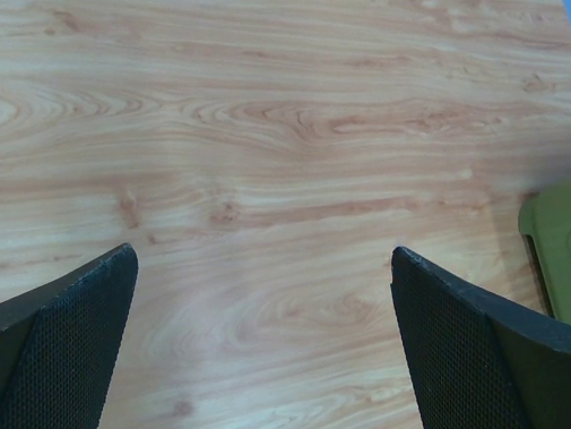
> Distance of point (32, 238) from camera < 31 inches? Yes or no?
yes
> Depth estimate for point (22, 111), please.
approximately 35 centimeters
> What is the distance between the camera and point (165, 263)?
approximately 38 centimeters
